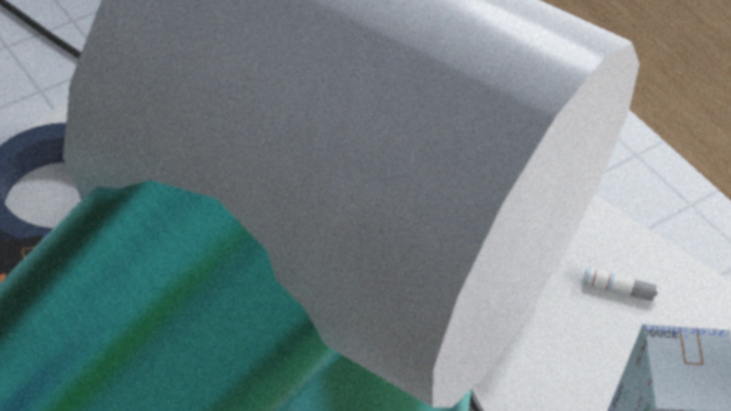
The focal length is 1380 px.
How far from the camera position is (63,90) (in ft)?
3.093

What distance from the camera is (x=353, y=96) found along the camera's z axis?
32.3cm

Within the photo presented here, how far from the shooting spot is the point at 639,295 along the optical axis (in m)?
0.859

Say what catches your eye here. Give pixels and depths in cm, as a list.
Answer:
- battery (619,284): 85.9 cm

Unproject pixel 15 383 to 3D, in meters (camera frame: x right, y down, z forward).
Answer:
(-0.089, 0.045, 0.346)

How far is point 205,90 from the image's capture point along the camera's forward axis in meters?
0.334

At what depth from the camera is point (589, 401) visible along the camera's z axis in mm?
812

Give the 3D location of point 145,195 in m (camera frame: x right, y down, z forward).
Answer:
(-0.056, -0.003, 0.348)

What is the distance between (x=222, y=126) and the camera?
0.333 m

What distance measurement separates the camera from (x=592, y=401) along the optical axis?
81.2 cm

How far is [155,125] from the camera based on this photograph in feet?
1.113
